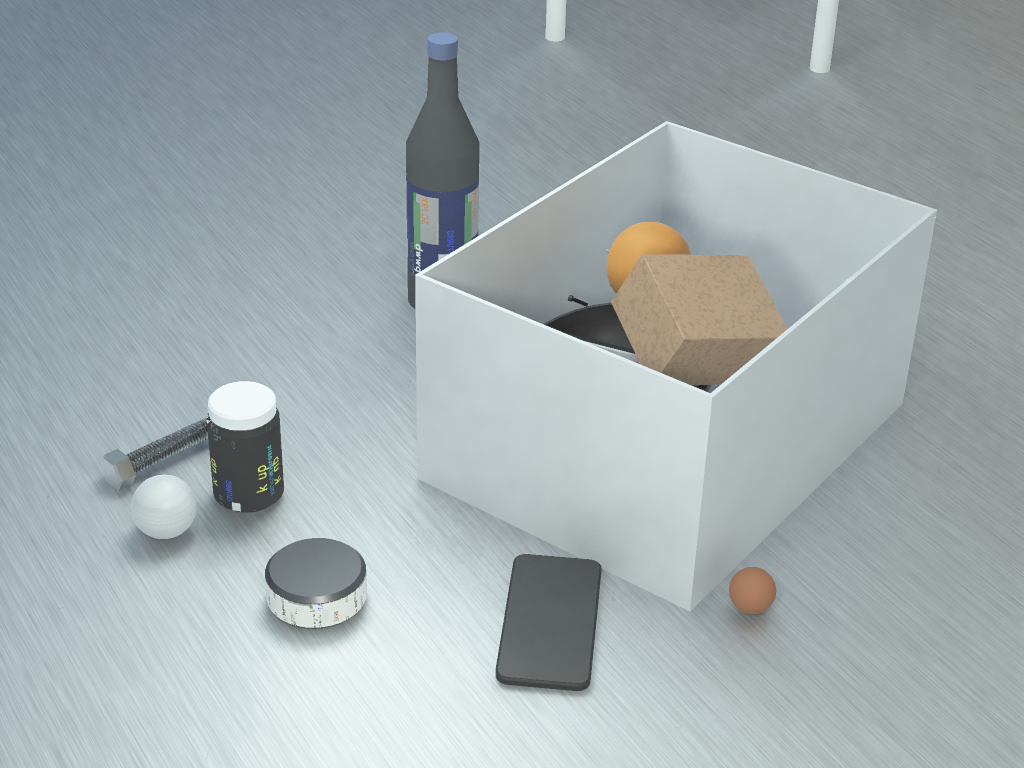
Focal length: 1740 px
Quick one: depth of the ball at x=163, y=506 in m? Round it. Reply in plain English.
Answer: Somewhere near 1.5 metres.
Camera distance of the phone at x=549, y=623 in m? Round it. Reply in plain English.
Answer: I'd estimate 1.5 metres.
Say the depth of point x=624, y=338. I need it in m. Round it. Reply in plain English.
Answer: Roughly 1.7 metres from the viewpoint.
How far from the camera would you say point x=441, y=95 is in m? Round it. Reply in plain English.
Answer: I'd say 1.7 metres.
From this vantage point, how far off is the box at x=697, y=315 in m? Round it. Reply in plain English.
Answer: About 1.5 metres.
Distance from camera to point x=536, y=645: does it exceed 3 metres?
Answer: No
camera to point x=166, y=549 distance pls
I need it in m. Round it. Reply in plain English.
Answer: I'd estimate 1.5 metres.
